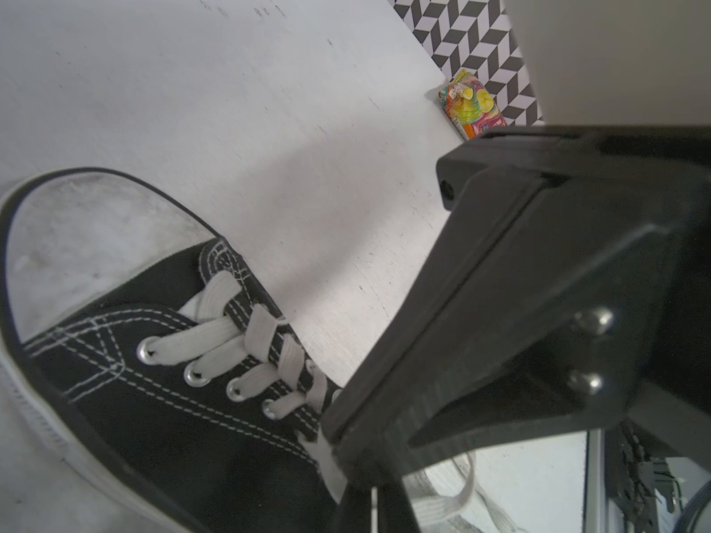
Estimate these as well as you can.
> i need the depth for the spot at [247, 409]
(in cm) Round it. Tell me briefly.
Roughly 12 cm.
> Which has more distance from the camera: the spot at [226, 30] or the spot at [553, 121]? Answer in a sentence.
The spot at [226, 30] is farther.
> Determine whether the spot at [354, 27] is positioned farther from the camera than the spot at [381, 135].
Yep.
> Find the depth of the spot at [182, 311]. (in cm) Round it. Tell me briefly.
Roughly 12 cm.
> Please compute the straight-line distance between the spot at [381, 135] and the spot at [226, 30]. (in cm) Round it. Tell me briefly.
~16 cm
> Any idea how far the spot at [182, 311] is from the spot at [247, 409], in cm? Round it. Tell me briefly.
About 5 cm apart.
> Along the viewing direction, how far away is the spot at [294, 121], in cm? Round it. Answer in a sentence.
It's about 25 cm away.
